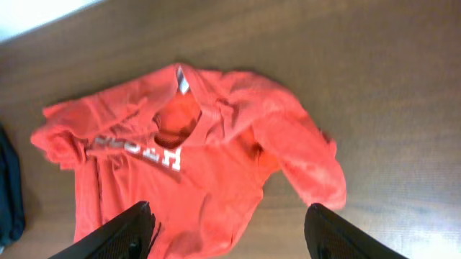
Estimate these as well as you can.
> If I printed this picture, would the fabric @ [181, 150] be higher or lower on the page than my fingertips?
higher
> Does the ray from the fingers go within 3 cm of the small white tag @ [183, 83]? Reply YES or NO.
NO
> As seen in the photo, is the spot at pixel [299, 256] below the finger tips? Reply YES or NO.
YES
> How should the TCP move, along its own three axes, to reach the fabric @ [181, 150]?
8.0 cm left, 12.5 cm down, 27.1 cm forward
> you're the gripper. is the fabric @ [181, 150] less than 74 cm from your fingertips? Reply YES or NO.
YES
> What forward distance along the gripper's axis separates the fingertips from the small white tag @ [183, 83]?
29.8 cm
